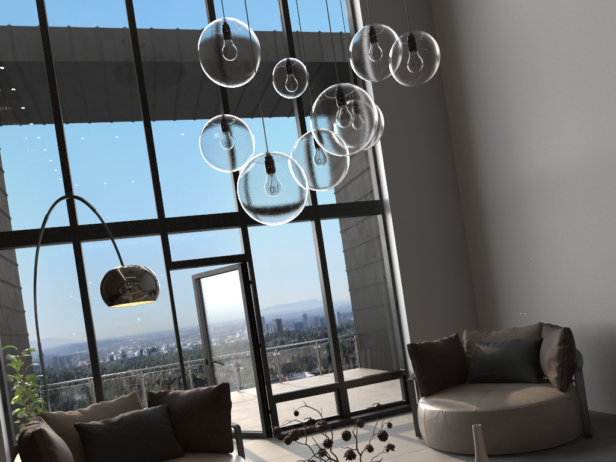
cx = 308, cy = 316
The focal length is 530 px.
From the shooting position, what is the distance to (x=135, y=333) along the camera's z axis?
18.0 feet

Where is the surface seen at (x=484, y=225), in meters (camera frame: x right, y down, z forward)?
(2.03, -1.05, 6.06)

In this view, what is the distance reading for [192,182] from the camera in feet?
18.8

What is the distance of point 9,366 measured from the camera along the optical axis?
5.14 metres

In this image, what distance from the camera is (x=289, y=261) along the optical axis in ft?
19.8

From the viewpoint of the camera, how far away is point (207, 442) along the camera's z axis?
12.4 feet

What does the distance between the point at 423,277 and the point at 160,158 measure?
325 cm

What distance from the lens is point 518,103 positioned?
5.28 m

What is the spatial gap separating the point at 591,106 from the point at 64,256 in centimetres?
509

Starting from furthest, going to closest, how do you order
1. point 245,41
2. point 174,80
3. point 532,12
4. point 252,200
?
point 174,80
point 532,12
point 245,41
point 252,200

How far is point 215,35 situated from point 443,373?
3.70 metres

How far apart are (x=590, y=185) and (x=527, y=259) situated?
104 centimetres

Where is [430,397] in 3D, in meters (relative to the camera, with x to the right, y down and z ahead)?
(1.09, 0.72, 4.71)

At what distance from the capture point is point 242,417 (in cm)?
609

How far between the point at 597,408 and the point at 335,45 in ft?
16.2

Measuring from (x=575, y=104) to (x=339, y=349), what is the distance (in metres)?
3.32

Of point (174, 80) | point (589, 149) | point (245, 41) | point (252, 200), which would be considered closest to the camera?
point (252, 200)

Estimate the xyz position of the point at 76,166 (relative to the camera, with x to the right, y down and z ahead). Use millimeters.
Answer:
(-2368, -1540, 5391)

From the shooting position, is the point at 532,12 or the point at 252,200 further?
the point at 532,12

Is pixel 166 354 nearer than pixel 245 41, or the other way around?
pixel 245 41

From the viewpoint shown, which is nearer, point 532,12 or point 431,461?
point 431,461

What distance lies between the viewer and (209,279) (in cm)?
621

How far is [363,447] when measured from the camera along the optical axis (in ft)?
15.9
